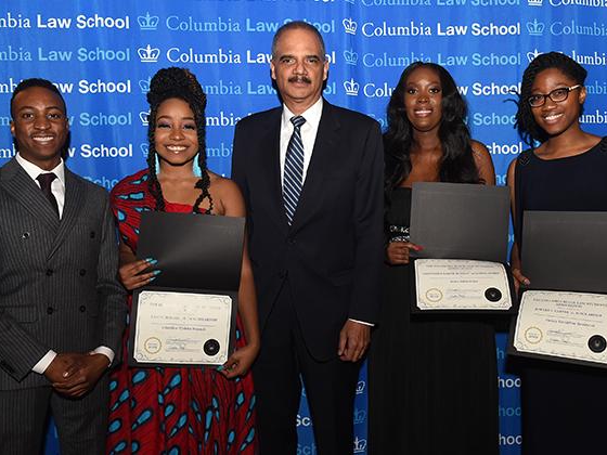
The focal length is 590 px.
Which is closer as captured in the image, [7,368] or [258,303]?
[7,368]

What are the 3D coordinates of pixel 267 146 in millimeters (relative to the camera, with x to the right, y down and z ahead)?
(-171, -380, 2768)

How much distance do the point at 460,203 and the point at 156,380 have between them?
62.9 inches

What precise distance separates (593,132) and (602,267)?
1.55 meters

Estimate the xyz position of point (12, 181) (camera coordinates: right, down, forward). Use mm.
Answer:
(-1170, -185, 2356)

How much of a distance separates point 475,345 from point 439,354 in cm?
19

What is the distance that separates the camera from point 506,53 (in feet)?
12.3

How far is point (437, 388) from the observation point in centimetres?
308

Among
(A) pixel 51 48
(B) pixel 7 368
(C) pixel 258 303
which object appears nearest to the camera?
(B) pixel 7 368

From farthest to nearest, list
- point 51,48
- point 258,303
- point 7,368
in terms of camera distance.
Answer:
point 51,48
point 258,303
point 7,368

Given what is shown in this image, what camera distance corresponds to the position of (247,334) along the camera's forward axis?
254cm

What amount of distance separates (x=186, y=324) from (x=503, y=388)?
247 cm

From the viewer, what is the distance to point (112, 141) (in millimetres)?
3519

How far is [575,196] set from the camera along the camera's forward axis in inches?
114

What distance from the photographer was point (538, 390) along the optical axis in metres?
3.05

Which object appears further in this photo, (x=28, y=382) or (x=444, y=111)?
(x=444, y=111)

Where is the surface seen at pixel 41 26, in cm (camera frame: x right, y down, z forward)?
(-153, -117, 342)

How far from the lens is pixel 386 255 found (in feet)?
9.81

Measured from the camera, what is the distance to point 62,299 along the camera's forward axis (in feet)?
7.85

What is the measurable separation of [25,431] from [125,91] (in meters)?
2.00

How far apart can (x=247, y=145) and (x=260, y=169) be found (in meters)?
0.16

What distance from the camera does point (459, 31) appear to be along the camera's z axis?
3720 millimetres
